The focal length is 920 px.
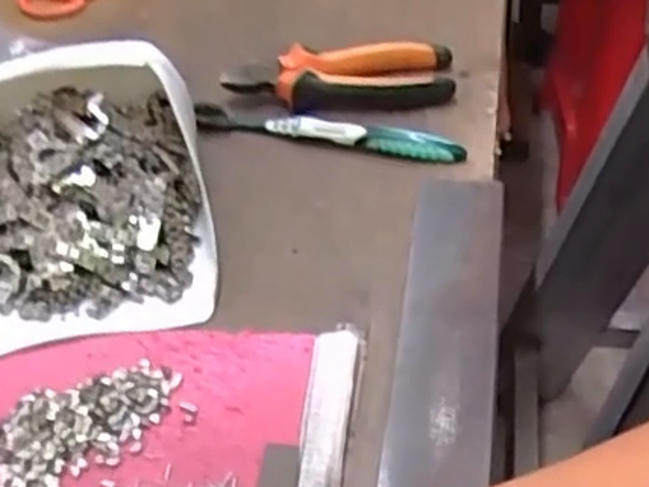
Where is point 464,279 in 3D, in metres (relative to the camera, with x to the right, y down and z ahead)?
(0.075, 0.019, 0.491)

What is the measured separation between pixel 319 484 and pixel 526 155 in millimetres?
1244

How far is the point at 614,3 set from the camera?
1.424 m

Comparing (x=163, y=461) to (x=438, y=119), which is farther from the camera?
(x=438, y=119)

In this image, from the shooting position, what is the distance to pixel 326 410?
43.3 centimetres

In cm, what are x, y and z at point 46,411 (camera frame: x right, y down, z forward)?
(-13.6, 8.2, 45.0)

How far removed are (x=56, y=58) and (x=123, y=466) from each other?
0.244m

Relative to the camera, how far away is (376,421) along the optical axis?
1.446 ft

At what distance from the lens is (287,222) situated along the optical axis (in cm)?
55.0

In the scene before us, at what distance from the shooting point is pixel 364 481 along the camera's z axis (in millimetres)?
424

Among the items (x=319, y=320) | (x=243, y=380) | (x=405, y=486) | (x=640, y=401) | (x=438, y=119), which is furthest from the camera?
(x=640, y=401)

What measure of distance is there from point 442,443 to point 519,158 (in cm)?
120.4

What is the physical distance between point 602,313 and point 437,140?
1.942 feet

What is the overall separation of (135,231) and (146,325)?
0.052 meters

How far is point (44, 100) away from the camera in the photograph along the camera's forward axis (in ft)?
1.818

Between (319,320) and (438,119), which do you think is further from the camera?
(438,119)

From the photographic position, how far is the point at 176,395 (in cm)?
45.1

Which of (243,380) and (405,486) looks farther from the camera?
(243,380)

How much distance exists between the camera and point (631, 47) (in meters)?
1.349

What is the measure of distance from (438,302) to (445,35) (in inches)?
9.54

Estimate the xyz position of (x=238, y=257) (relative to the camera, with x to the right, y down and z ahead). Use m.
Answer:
(-0.049, 0.008, 0.526)

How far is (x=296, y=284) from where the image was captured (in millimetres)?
513

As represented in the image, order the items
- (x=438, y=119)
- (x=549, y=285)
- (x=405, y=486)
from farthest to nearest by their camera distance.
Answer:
(x=549, y=285)
(x=438, y=119)
(x=405, y=486)
